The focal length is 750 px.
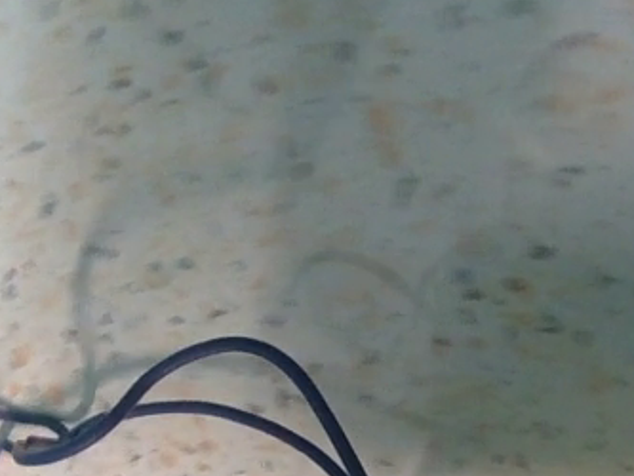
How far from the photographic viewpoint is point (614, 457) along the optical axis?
0.295 feet

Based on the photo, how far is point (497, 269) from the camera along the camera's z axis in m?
0.090

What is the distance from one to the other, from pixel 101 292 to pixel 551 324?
0.225ft

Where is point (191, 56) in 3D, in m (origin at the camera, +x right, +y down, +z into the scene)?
(-0.016, -0.023, 0.100)

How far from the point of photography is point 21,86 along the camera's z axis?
113 millimetres

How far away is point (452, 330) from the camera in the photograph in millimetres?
95

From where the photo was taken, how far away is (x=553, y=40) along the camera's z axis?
0.080 meters

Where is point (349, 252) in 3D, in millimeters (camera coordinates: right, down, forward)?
(4, 2, 98)

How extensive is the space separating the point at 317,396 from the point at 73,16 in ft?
0.202

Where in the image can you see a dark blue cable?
(351,473)

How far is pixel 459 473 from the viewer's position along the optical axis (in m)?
0.100

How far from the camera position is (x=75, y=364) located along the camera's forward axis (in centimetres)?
12.6

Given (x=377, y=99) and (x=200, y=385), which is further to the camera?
(x=200, y=385)

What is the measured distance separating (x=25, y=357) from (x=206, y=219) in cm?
4.8

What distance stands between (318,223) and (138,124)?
0.029 m

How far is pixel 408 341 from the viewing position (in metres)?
0.098

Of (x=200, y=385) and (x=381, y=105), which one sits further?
(x=200, y=385)
